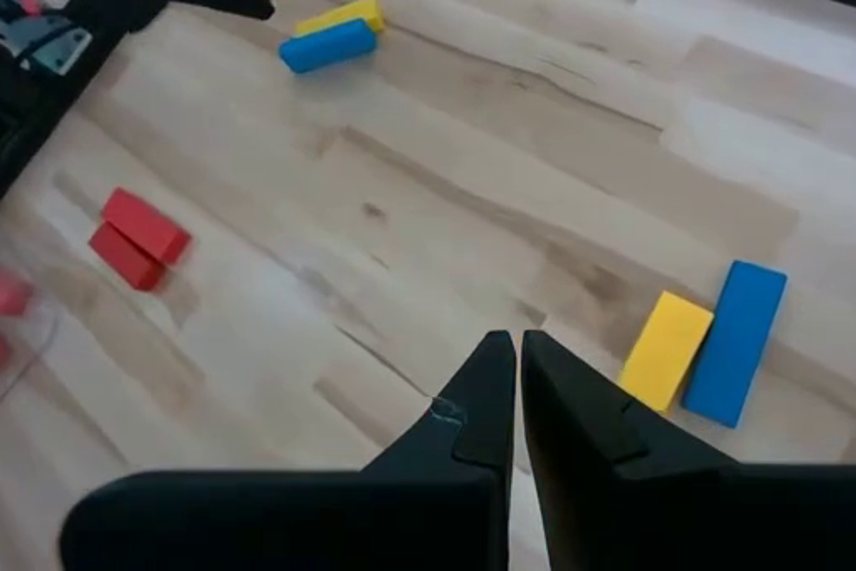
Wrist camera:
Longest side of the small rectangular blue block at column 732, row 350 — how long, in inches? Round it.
I make the small rectangular blue block at column 732, row 350 about 3in.

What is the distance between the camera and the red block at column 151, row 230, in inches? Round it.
Looks like 18in.

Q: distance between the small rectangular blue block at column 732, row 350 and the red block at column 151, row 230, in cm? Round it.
44cm

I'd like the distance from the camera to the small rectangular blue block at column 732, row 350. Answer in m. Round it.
The small rectangular blue block at column 732, row 350 sits about 0.30m away.

